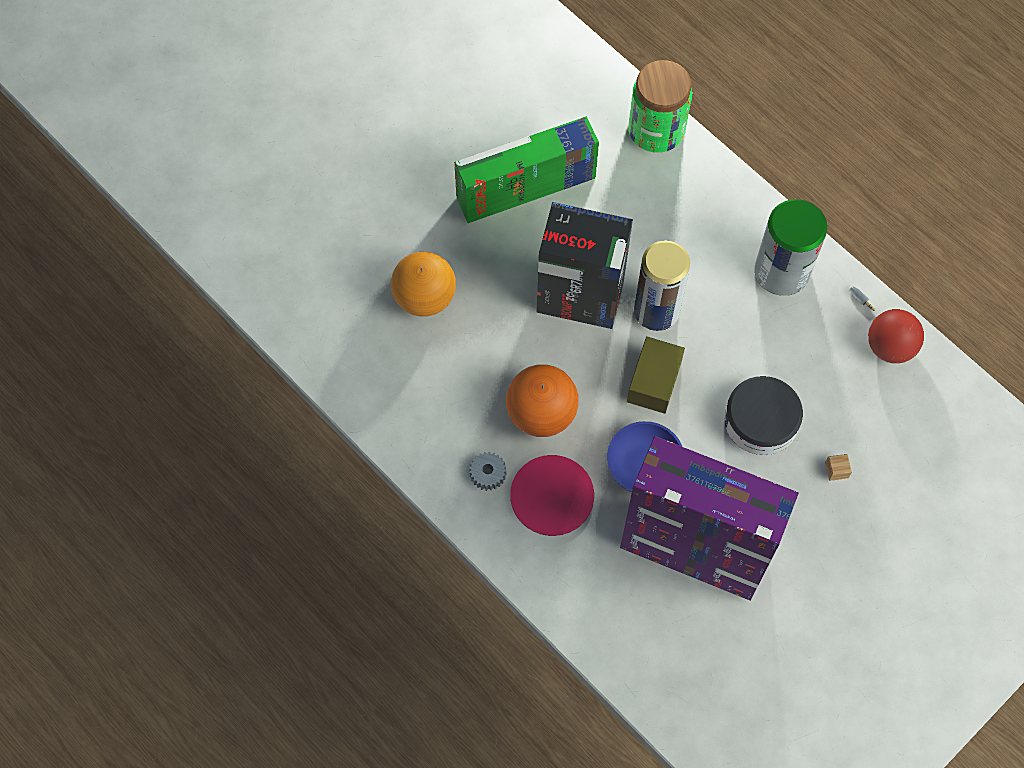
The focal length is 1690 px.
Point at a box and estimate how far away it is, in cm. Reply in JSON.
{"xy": [705, 518], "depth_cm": 166.7}
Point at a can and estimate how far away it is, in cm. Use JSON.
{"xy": [661, 285], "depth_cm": 184.9}
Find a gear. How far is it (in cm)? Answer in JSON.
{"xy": [487, 478], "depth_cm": 188.2}
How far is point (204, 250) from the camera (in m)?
2.004
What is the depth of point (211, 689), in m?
2.529
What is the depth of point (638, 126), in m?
2.014
